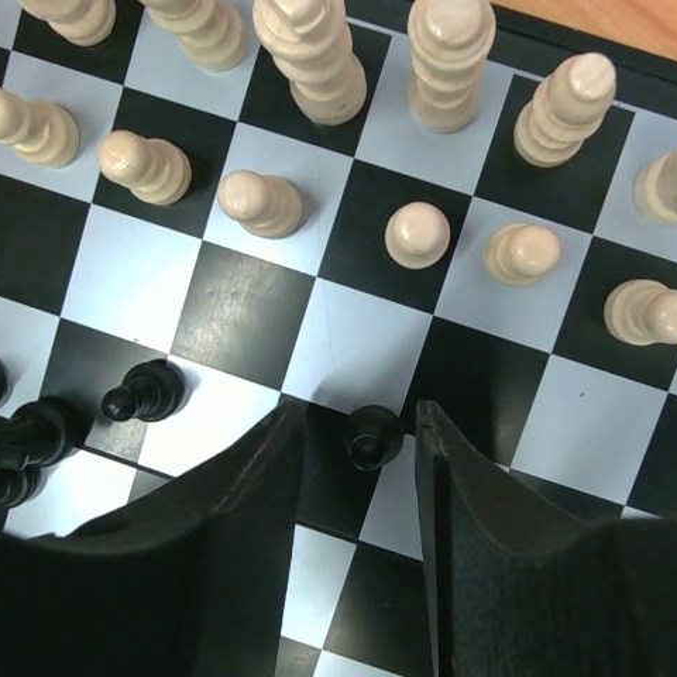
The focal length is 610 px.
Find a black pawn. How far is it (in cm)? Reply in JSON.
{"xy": [148, 395], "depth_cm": 15.2}
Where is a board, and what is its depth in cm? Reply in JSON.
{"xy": [90, 281], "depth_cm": 16.1}
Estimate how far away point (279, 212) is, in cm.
14.2
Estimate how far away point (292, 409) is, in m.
0.135
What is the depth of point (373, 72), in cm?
15.2
